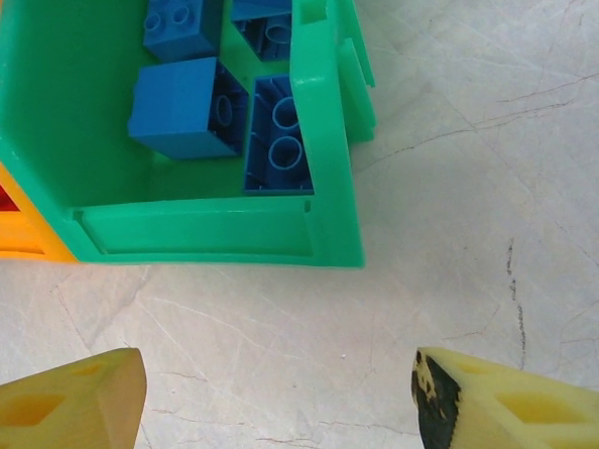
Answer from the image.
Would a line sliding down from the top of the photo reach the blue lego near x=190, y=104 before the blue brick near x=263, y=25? no
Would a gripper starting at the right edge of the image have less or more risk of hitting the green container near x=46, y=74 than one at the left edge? less
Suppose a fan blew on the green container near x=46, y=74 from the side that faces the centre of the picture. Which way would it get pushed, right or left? left
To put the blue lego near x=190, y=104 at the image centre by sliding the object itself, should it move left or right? right
